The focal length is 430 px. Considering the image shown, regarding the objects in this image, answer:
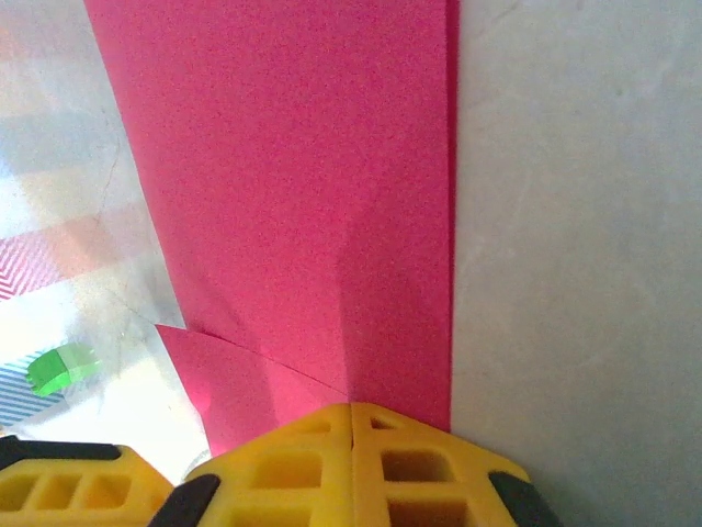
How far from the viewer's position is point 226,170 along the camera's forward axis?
9.5cm

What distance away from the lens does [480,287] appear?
0.198 feet

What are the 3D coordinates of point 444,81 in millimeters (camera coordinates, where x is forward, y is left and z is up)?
(53, -12, 23)

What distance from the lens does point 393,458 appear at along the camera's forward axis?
0.234 feet

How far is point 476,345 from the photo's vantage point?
0.064 meters

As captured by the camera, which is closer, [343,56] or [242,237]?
[343,56]

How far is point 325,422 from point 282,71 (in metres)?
0.063

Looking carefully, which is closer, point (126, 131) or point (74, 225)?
point (126, 131)

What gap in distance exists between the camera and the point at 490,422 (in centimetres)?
6.8

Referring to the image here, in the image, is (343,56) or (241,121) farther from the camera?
(241,121)

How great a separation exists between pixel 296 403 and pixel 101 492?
62 millimetres

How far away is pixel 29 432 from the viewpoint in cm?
60.1

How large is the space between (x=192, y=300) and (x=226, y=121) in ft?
0.218

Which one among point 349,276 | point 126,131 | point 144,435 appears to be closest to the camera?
point 349,276

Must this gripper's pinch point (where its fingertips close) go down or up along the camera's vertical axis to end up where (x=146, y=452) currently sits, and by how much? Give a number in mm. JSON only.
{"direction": "down", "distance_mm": 92}

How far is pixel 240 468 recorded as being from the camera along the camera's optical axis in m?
0.065

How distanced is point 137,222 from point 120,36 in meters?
0.061

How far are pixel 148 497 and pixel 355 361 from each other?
7.6 cm

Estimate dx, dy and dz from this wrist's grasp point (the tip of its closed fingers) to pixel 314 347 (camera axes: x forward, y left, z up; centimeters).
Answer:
(0.3, 0.9, 1.7)

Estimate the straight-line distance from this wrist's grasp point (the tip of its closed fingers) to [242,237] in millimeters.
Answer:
49

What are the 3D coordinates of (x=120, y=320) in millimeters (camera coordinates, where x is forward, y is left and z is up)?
(213, 112, -27)

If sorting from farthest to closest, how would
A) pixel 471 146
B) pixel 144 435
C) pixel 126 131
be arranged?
pixel 144 435 > pixel 126 131 > pixel 471 146

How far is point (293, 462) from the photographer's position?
72 millimetres

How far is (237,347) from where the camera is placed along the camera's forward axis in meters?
0.123

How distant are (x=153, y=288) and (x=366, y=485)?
12.7 centimetres

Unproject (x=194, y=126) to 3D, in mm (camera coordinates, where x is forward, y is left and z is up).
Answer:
(97, 34, 31)

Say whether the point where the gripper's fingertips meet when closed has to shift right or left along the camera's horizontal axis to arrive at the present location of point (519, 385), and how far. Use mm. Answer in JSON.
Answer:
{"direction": "right", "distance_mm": 23}
